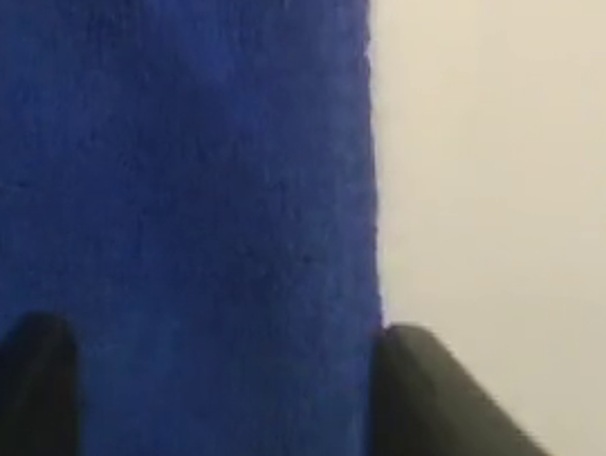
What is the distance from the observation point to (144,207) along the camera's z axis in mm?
139

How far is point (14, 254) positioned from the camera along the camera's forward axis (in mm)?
137

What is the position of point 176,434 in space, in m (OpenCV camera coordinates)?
(-0.016, 0.026, 0.141)

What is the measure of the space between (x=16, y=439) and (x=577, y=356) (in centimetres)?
9.0

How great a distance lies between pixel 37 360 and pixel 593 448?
0.282 ft

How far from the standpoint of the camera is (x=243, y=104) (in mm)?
140

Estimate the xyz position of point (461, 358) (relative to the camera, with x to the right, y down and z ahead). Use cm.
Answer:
(2.1, 1.7, 15.6)

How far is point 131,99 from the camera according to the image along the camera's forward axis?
0.451 ft

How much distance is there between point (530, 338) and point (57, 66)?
74mm

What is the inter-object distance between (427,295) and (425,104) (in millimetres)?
26

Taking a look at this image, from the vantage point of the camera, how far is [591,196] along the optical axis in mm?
156

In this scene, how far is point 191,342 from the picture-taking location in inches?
5.55

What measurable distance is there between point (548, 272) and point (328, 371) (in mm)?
35

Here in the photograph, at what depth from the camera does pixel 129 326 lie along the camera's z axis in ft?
0.458

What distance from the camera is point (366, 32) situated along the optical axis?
0.148m

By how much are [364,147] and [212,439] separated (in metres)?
0.042

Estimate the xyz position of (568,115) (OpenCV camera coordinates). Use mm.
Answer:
(36, -16, 154)

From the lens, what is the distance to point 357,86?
0.146m
